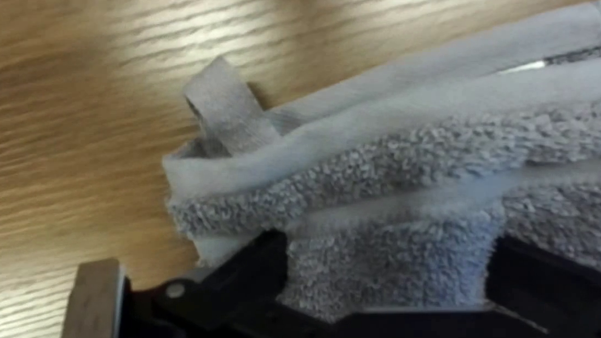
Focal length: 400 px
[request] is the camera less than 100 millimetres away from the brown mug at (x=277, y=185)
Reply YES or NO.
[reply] Not found
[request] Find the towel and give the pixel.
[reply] (x=396, y=158)
